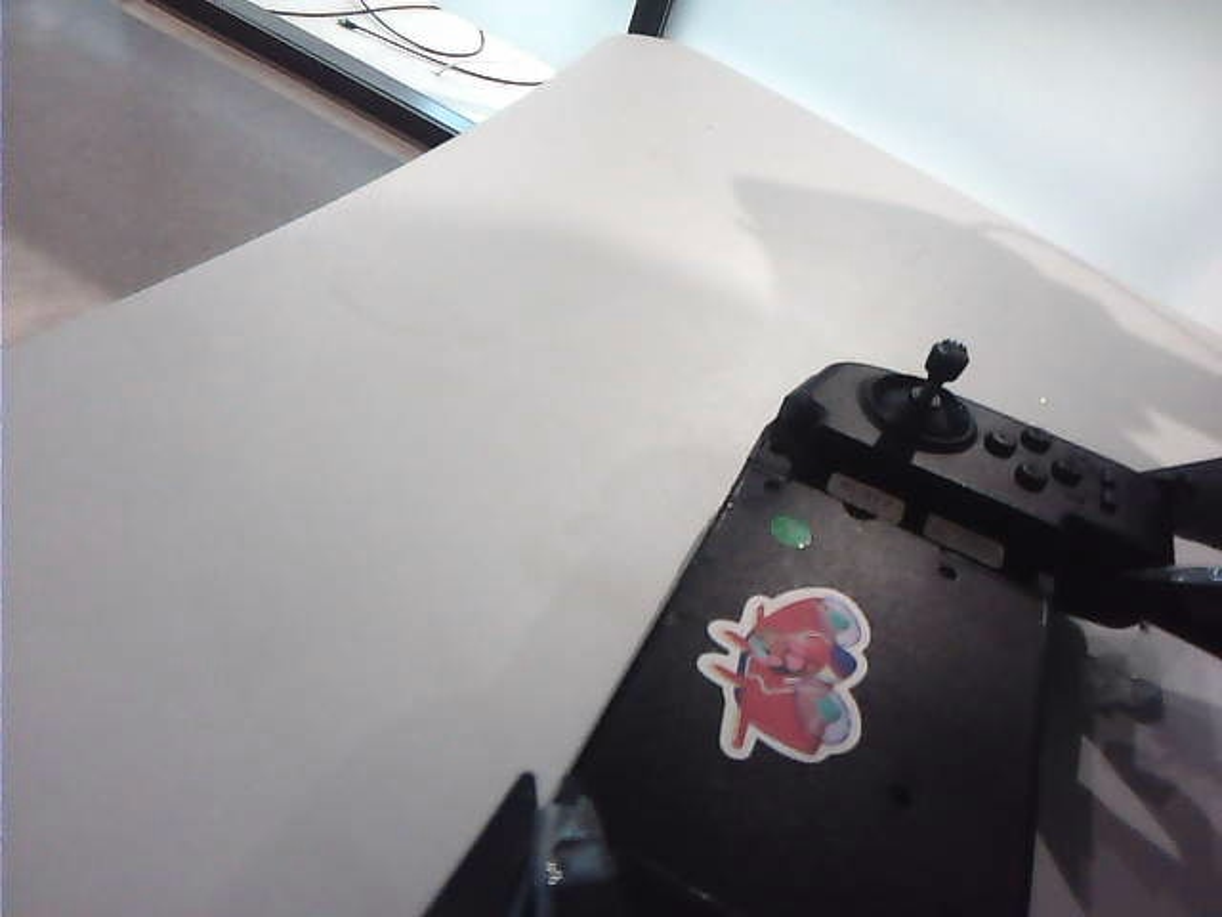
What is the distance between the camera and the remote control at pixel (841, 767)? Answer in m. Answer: 0.165 meters
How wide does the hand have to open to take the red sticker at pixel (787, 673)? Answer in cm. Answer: 3.6 centimeters
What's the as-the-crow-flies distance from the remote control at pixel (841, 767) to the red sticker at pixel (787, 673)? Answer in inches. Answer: 0.8 inches
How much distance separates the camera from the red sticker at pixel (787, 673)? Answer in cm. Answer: 17.8 centimeters
